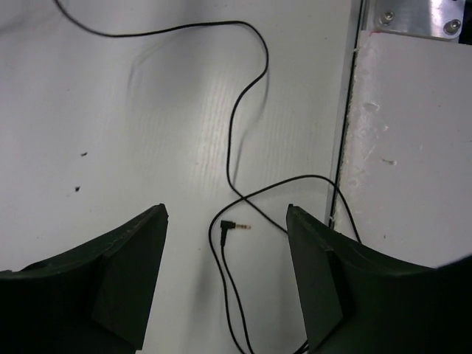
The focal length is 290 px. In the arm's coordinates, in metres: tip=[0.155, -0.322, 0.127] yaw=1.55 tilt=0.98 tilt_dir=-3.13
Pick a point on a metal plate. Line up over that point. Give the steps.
Metal plate: pixel (428, 18)
Spot straight below the gripper: (238, 211)
Error right in the image ≈ 0.181 m
Error up in the image ≈ 0.177 m
Image right, in the arm's axes = (cos(yaw), sin(yaw)) = (cos(1.55), sin(1.55)) = (0.021, 1.000)
Image up, in the arm's axes = (-sin(yaw), cos(yaw)) = (-1.000, 0.021)
Move = error right × image right + error up × image up = 0.181 × (0.021, 1.000) + 0.177 × (-1.000, 0.021) = (-0.173, 0.185) m
Goal = tip + move = (0.155, -0.322) + (-0.173, 0.185) = (-0.018, -0.137) m
Length of the move = √((-0.173)² + 0.185²) = 0.253 m
Already lined up (within 0.02 m)? 0.253 ≥ 0.02, so no
